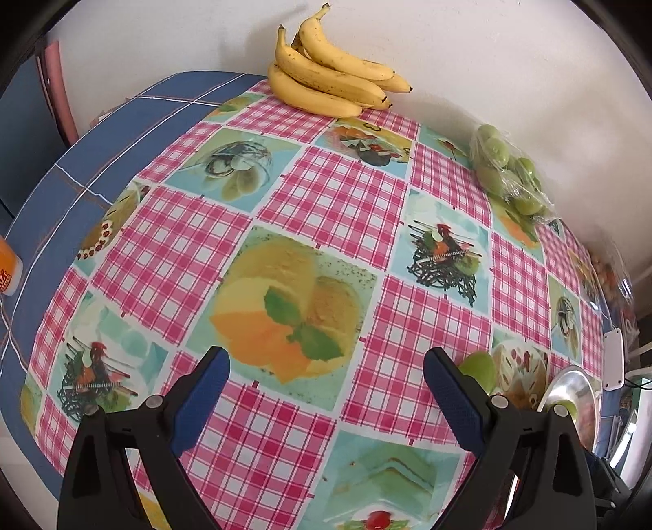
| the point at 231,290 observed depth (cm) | 18.2 |
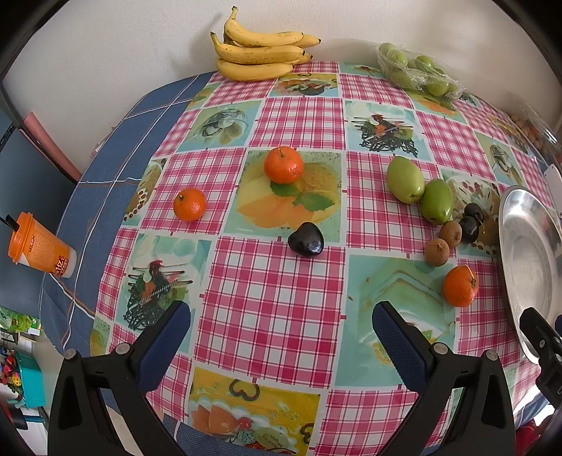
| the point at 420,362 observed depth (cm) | 5.6 |
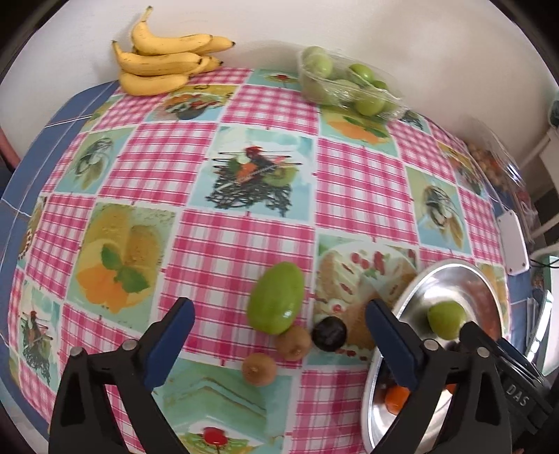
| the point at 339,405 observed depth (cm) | 13.6 |
